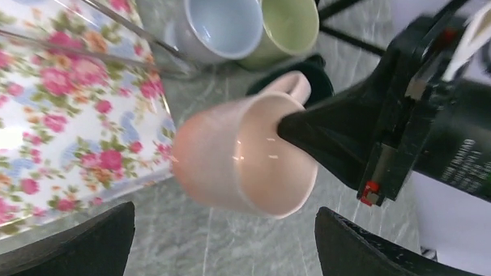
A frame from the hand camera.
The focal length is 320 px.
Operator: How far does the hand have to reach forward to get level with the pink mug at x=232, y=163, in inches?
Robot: Approx. 1.9 in.
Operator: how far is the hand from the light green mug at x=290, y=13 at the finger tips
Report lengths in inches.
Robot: Approx. 13.6 in.
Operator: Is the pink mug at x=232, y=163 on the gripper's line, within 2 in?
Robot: Yes.
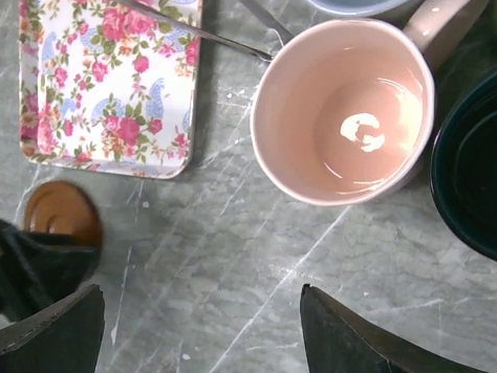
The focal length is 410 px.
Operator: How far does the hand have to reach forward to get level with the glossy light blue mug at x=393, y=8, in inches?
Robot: Approx. 4.3 in.
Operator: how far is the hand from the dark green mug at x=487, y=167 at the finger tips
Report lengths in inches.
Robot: Approx. 7.6 in.
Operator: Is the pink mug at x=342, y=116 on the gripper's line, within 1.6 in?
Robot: No.
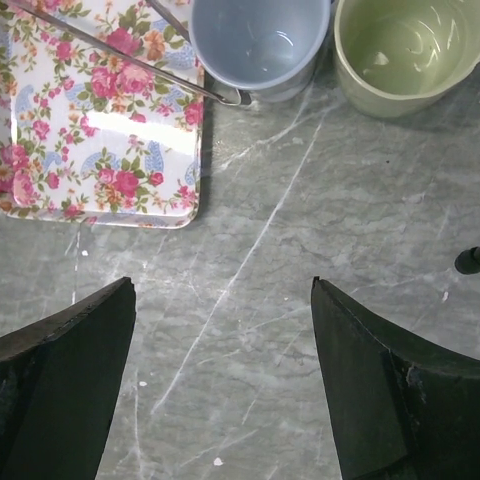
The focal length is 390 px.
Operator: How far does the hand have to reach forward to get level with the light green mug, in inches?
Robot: Approx. 8.8 in.
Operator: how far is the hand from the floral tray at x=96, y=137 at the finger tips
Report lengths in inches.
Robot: Approx. 10.8 in.
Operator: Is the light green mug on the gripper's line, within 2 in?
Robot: No.
